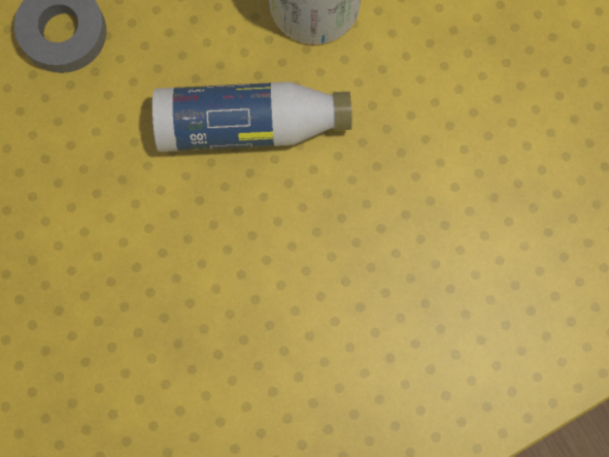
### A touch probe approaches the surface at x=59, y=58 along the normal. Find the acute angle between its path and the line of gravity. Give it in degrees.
0

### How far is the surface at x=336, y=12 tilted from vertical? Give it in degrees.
0

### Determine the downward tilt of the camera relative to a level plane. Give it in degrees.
79

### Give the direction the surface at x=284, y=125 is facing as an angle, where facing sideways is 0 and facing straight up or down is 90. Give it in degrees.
52

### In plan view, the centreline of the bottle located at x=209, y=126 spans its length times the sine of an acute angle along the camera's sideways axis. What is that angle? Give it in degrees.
88

